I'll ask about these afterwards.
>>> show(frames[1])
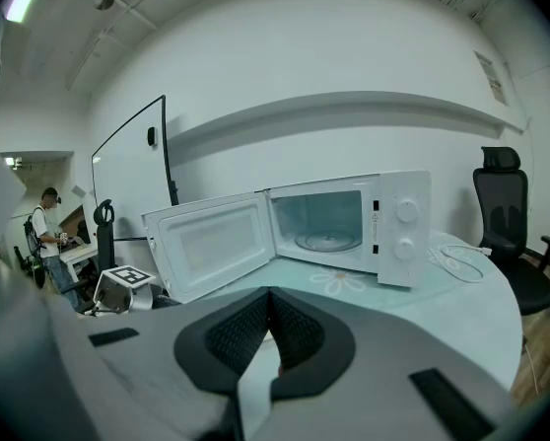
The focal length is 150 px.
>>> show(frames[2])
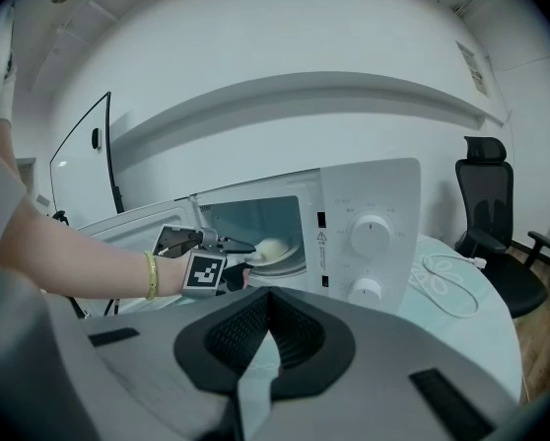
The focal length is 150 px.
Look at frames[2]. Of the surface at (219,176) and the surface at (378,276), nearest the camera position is the surface at (378,276).
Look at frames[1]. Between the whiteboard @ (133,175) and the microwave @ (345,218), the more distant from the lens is the whiteboard.
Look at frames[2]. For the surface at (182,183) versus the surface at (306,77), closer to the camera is the surface at (306,77).
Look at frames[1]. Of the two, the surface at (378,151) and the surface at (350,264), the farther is the surface at (378,151).
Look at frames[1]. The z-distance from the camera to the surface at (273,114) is 0.817 meters.
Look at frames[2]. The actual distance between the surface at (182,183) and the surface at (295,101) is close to 0.802 meters.
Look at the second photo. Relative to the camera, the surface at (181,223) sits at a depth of 0.336 meters.
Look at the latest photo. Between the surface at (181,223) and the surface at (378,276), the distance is 0.402 meters.
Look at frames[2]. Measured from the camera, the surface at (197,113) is 0.677 meters away.
